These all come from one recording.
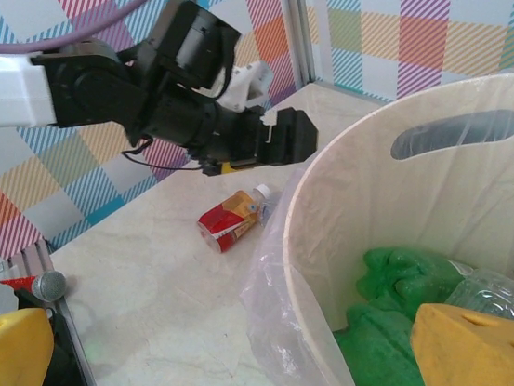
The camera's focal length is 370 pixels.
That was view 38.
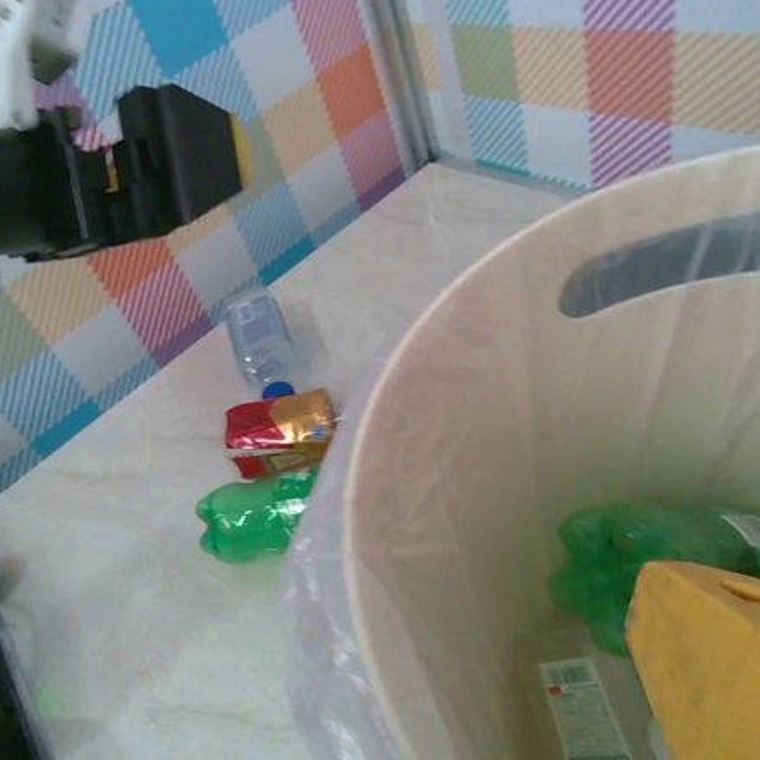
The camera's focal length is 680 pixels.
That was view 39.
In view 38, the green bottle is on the right.
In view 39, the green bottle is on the left.
